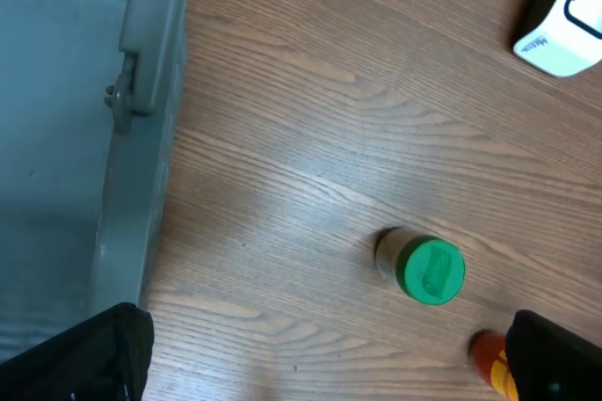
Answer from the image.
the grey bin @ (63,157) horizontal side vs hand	left
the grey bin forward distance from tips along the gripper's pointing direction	267 millimetres
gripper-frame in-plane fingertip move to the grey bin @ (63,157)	254 millimetres to the left; 54 millimetres down
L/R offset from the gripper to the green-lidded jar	91 millimetres to the right
